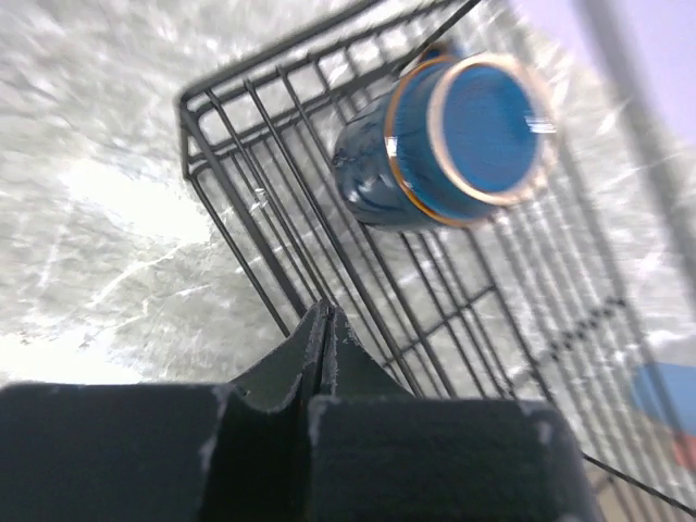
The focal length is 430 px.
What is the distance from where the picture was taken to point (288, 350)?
0.332ft

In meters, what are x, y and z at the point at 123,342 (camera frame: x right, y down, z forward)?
(-0.162, 0.057, 0.307)

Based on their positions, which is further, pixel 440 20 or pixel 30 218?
pixel 440 20

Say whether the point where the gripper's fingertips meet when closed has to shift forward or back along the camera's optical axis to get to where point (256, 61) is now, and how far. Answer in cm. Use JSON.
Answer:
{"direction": "forward", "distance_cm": 1.9}

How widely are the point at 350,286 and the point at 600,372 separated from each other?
312 millimetres

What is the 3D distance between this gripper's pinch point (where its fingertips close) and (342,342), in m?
0.042

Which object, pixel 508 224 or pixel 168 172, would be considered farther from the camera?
pixel 508 224

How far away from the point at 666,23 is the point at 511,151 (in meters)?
0.367

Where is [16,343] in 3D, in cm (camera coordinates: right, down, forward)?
(-22.3, 5.4, 28.5)

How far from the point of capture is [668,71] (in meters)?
0.421

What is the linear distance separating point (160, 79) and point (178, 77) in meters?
0.013

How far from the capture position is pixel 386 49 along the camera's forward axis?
37.0 centimetres

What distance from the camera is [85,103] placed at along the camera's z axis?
0.295m

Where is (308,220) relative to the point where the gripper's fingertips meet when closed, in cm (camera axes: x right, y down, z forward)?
(-2.5, -5.3, 19.9)

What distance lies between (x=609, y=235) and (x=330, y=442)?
0.525 m

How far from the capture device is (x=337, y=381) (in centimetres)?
8.2

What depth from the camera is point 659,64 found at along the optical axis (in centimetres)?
41.8

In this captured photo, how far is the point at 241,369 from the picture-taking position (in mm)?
336

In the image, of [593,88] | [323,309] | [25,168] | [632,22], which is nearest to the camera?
[323,309]

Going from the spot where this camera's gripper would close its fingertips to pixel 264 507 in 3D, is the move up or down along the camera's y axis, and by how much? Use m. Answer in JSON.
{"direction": "down", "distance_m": 0.016}

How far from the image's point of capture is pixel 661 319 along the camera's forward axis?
0.496 m

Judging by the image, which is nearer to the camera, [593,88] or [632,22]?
[632,22]

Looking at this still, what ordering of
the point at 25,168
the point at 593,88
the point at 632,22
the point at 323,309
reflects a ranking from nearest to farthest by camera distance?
the point at 323,309 < the point at 25,168 < the point at 632,22 < the point at 593,88

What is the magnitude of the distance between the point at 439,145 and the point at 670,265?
50.8 cm

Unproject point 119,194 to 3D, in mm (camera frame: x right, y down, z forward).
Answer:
(-163, -50, 304)

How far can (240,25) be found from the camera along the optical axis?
0.329m

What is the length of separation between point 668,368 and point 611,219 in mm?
175
